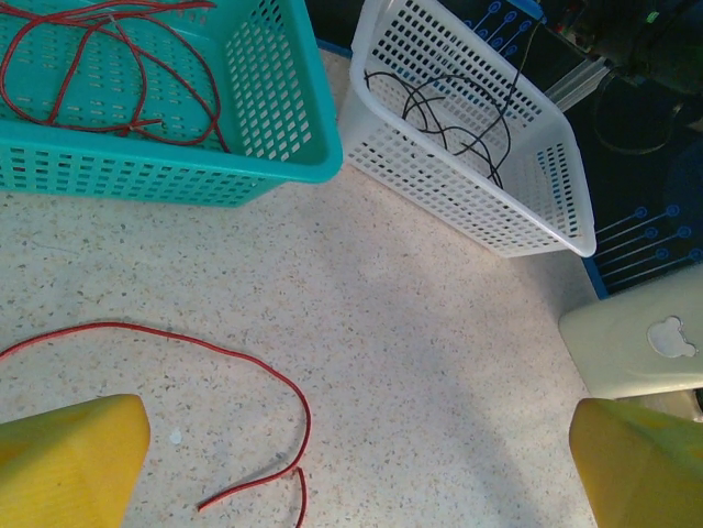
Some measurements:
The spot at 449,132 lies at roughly 60.8 cm from the camera.
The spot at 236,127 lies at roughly 38.9 cm from the camera.
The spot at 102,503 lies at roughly 8.0 cm from the camera.
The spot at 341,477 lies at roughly 32.3 cm from the camera.
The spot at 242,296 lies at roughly 33.9 cm from the camera.
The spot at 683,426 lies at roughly 7.6 cm from the camera.
